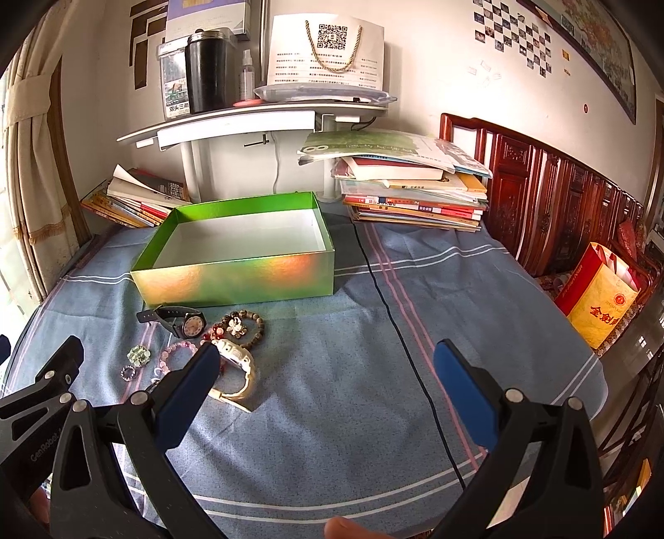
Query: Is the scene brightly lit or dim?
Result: Brightly lit
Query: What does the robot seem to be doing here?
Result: It seems to be about to put the watches and bracelets into the open box.
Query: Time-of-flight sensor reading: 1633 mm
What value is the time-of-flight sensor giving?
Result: 1633 mm
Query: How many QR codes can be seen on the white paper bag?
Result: One
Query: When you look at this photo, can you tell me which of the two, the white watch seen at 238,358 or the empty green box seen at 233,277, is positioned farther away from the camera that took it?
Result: the empty green box
